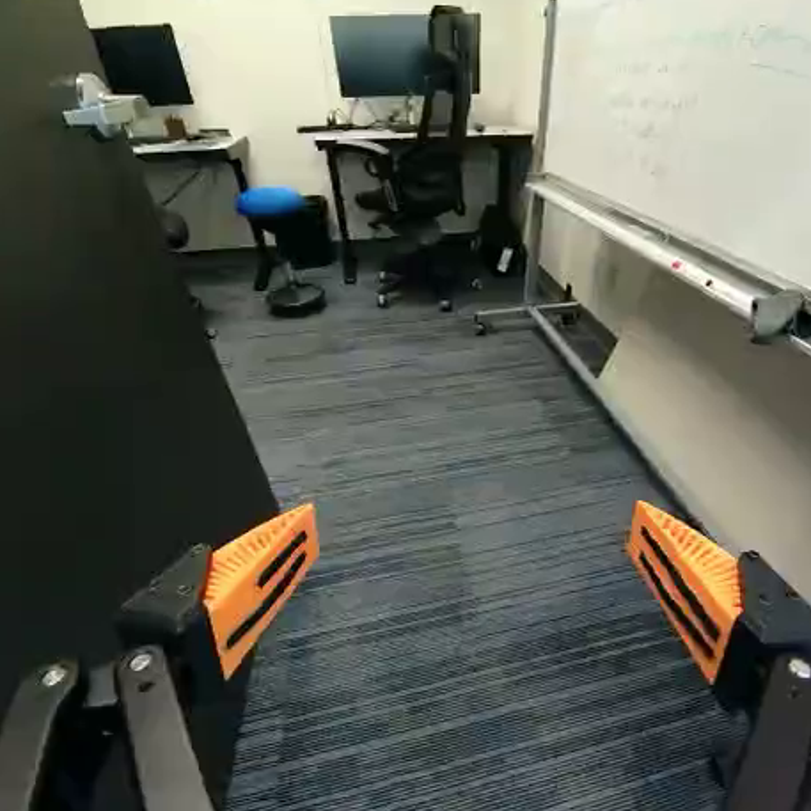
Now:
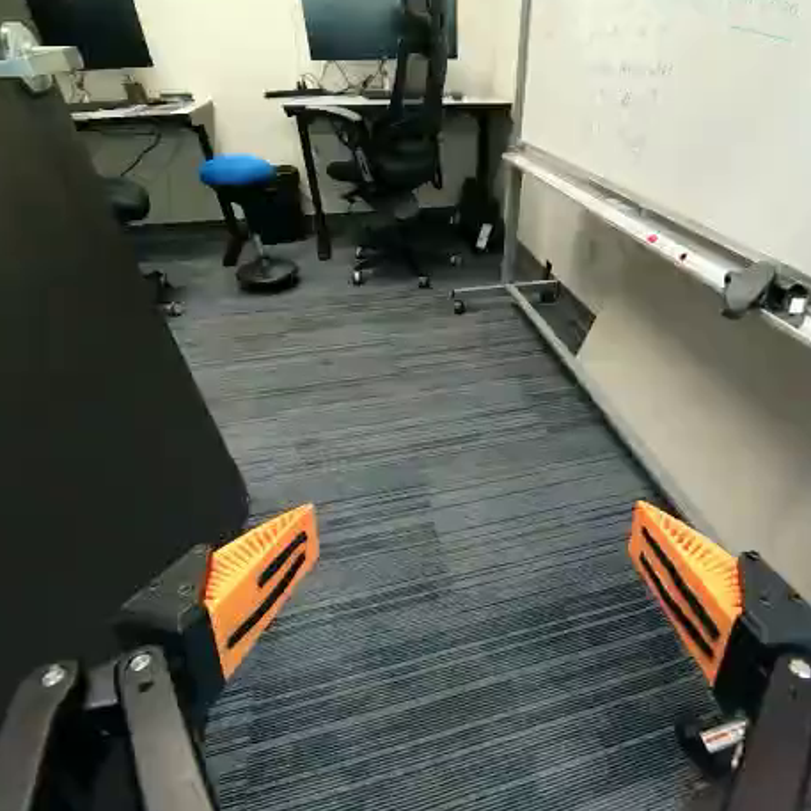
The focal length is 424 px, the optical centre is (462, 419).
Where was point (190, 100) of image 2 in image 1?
[227, 135]
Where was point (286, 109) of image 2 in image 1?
[317, 143]
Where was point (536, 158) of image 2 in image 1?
[559, 188]
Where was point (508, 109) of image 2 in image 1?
[529, 139]
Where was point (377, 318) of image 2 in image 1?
[400, 340]
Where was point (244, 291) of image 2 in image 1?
[274, 315]
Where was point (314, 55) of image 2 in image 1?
[344, 93]
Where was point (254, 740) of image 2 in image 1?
[283, 760]
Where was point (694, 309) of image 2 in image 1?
[719, 334]
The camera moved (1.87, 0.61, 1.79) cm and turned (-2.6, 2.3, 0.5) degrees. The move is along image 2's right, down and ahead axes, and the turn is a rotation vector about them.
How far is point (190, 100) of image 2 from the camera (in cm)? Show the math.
Same point in image 1: (227, 135)
Lens distortion: small
Corrected for the turn = (227, 135) rotated by (2.6, -2.3, -0.5) degrees = (193, 101)
Shift in x = 193 - 190 = 3 px, too small to triangulate
Estimated depth ≈ 233.6 cm
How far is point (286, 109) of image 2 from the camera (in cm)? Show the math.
Same point in image 1: (317, 143)
Lens distortion: small
Corrected for the turn = (317, 143) rotated by (2.6, -2.3, -0.5) degrees = (290, 112)
Shift in x = 290 - 286 = 4 px, too small to triangulate
Estimated depth ≈ 208.0 cm
